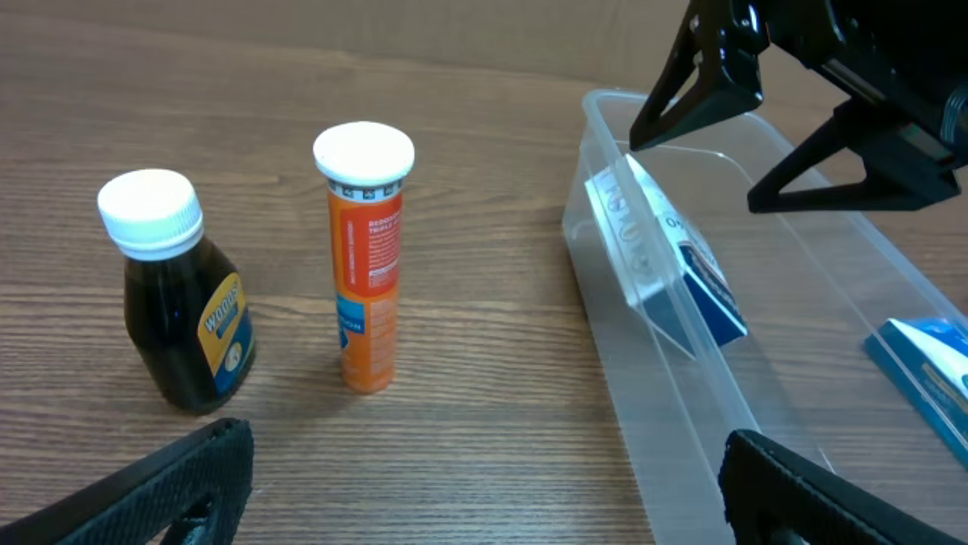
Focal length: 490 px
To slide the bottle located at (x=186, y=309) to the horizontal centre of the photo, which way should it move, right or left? right
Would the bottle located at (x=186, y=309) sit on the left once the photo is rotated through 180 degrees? no
